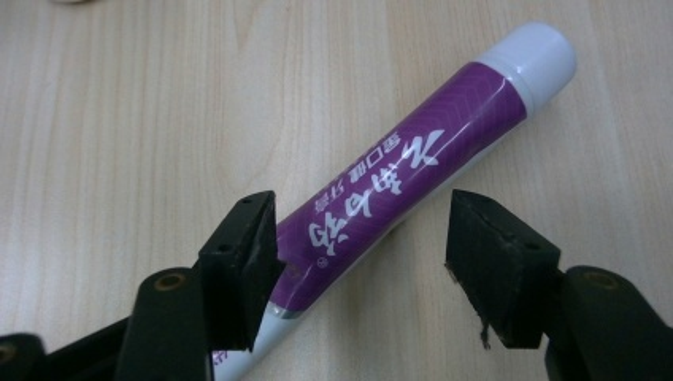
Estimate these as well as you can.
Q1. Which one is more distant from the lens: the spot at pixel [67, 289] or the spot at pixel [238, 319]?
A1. The spot at pixel [67, 289] is further.

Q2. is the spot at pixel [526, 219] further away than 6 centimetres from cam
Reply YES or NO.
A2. YES

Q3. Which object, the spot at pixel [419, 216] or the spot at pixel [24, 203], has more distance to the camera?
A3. The spot at pixel [24, 203], I'd say.

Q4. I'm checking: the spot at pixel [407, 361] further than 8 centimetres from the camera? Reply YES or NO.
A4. YES

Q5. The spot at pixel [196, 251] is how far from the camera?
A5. Approximately 14.8 centimetres.

